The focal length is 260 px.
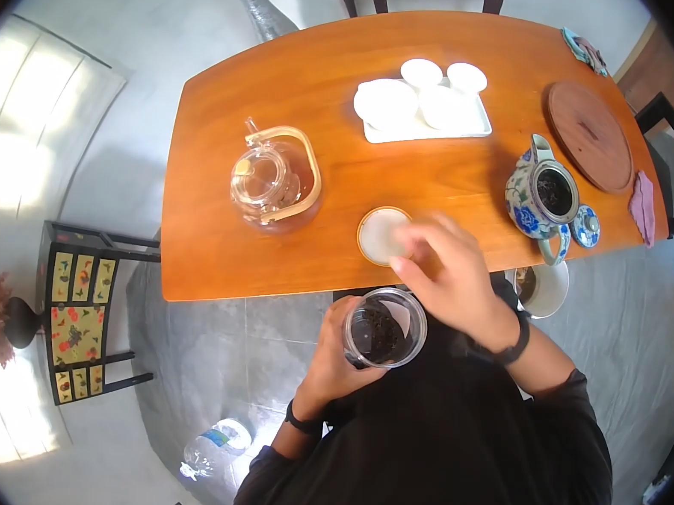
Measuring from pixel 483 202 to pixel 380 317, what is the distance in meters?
0.233

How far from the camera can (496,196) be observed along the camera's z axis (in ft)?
1.110

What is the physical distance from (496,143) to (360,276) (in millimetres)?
310

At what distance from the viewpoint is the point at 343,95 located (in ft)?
1.332

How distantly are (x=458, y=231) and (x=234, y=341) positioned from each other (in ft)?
4.140

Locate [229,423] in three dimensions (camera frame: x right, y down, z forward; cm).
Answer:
(-61.8, 98.5, 118.8)

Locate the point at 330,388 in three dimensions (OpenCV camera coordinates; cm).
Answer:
(-0.8, 17.0, 30.0)

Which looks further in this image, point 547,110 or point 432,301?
point 547,110

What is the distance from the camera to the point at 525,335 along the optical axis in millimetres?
221

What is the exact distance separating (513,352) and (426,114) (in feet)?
1.142

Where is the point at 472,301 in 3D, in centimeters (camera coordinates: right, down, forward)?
(12.4, 4.4, 21.5)

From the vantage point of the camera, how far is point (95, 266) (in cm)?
80.6

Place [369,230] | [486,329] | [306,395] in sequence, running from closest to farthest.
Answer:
1. [486,329]
2. [306,395]
3. [369,230]

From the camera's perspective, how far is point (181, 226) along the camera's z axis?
45.0cm

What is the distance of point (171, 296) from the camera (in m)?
0.452

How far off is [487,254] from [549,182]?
0.483 feet

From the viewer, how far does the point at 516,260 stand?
0.326m

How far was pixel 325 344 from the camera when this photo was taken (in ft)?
0.980

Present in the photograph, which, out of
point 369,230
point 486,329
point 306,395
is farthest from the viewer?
point 369,230

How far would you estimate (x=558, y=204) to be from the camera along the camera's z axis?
26.2 cm

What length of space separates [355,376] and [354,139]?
1.140 ft

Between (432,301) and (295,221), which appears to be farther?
(295,221)
